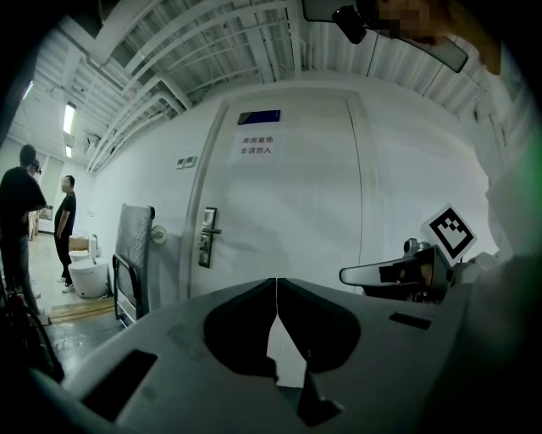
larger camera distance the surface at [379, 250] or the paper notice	paper notice
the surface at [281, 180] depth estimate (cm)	62.4
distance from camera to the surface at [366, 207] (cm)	53.2
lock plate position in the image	[206, 238]
